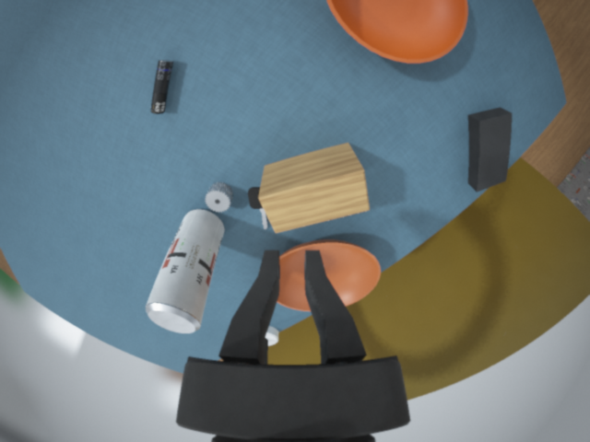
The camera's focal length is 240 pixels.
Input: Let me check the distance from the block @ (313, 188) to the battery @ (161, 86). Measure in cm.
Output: 16.1 cm.
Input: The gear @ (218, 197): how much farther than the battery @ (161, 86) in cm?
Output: 7.4 cm.
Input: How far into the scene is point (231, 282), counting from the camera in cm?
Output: 35.7 cm.
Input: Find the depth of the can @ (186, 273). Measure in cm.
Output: 19.1 cm.
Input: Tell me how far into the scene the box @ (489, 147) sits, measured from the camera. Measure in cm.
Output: 18.7 cm.
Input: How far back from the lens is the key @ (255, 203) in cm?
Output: 25.5 cm.
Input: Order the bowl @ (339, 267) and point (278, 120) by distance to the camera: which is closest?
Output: Point (278, 120).
